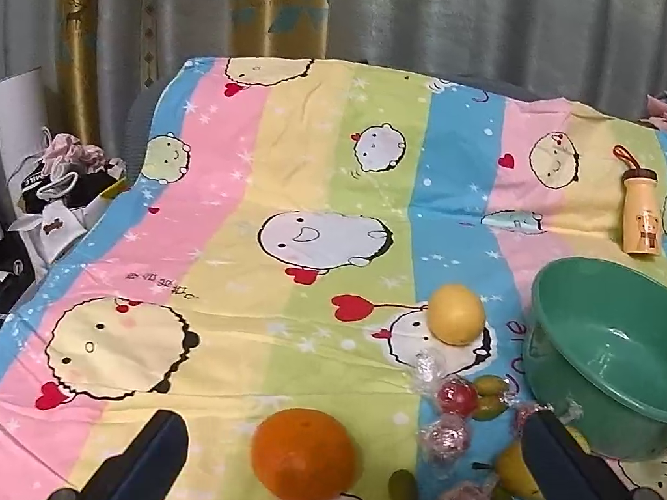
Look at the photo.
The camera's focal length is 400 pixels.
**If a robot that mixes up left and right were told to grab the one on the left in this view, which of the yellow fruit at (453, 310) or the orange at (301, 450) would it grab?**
The yellow fruit

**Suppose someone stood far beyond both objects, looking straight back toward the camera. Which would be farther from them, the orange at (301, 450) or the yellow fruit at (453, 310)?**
The orange

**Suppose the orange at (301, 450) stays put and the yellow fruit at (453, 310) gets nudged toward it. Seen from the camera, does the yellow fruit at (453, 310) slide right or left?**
Left

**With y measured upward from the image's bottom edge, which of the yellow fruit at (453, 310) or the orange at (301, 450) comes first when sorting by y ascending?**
The orange

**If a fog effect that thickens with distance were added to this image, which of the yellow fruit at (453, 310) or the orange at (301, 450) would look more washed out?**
The yellow fruit

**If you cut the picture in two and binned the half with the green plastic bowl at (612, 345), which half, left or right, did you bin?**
Right

